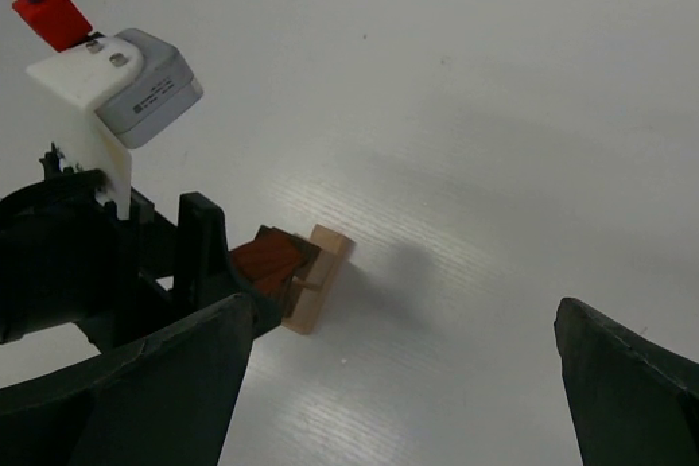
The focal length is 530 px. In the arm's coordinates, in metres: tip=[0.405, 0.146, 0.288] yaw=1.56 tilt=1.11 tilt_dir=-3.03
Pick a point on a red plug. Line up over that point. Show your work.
Red plug: pixel (55, 19)
Going straight down, the gripper lands at: (501, 343)
Gap right in the picture ≈ -0.149 m
Gap up in the picture ≈ 0.119 m
Picture right, in the arm's axes = (cos(yaw), sin(yaw)) = (cos(1.56), sin(1.56)) = (0.011, 1.000)
Picture up, in the arm's axes = (-sin(yaw), cos(yaw)) = (-1.000, 0.011)
Move = gap right × picture right + gap up × picture up = -0.149 × (0.011, 1.000) + 0.119 × (-1.000, 0.011) = (-0.121, -0.148) m
Target = tip + move = (0.405, 0.146) + (-0.121, -0.148) = (0.284, -0.002) m
Distance to move = √((-0.121)² + (-0.148)²) = 0.191 m
Lined up already (within 0.02 m)? 0.191 ≥ 0.02, so no
